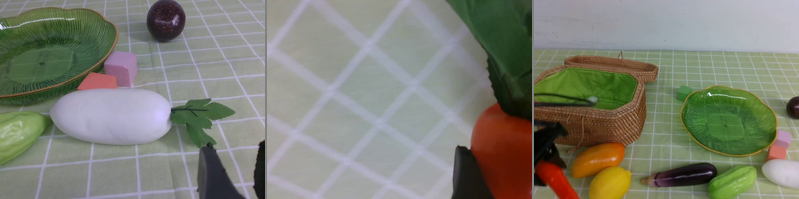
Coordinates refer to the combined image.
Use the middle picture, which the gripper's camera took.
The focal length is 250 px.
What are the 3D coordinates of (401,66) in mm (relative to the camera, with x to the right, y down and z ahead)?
(1, -25, 192)

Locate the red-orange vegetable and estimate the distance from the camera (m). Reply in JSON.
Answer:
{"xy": [525, 143], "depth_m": 0.081}

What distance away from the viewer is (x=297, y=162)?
20.2 centimetres

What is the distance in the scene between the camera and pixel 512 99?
0.260 feet

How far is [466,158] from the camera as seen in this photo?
0.321ft

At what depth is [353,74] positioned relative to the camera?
186 mm

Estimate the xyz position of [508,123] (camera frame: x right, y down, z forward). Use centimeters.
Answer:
(3.9, 0.9, 8.6)

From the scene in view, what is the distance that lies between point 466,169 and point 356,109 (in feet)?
0.406

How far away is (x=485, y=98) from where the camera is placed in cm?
22.2

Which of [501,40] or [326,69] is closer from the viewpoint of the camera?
[501,40]

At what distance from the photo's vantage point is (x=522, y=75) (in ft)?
0.224

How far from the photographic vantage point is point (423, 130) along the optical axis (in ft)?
0.721

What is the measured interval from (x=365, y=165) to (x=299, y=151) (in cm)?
5.4

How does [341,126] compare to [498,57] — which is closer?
[498,57]

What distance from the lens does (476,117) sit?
0.748 feet

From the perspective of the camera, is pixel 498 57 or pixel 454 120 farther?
pixel 454 120

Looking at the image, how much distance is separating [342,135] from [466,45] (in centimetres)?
12.3
